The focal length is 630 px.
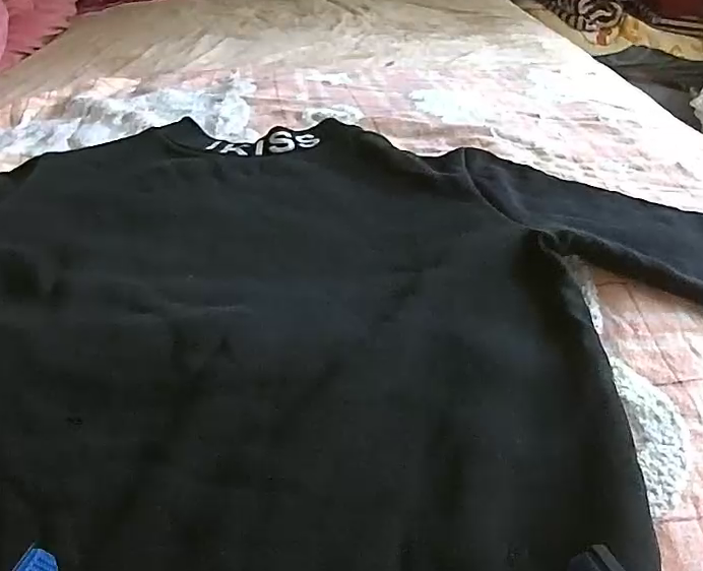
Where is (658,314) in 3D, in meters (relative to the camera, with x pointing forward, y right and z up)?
(0.313, 0.168, -0.011)

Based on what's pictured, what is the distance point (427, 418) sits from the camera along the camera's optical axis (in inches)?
9.75

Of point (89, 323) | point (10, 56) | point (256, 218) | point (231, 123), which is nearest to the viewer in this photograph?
point (89, 323)

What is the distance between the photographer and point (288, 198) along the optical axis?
41.9 centimetres

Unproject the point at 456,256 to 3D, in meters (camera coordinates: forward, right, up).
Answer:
(0.343, 0.058, 0.017)

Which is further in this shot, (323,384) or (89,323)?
(89,323)

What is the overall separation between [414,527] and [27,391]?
179mm

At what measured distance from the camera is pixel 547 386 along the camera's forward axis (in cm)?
26.1

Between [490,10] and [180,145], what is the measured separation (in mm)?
991

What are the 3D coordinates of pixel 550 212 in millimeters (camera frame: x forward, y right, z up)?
(402, 132, 51)

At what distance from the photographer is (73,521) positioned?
0.206 meters

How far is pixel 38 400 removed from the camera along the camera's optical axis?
0.249 meters

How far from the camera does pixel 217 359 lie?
0.273 metres

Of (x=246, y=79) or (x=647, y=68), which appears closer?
(x=246, y=79)

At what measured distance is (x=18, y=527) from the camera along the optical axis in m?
0.202

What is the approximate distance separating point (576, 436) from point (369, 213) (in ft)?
0.685

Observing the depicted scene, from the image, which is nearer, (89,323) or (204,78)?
(89,323)

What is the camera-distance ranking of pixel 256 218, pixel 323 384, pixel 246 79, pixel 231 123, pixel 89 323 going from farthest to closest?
pixel 246 79 → pixel 231 123 → pixel 256 218 → pixel 89 323 → pixel 323 384

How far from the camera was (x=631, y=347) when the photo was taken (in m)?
0.291

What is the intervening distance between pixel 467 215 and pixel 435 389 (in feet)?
0.527

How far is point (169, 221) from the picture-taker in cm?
39.4

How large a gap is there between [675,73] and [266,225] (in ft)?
5.291

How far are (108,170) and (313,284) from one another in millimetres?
232
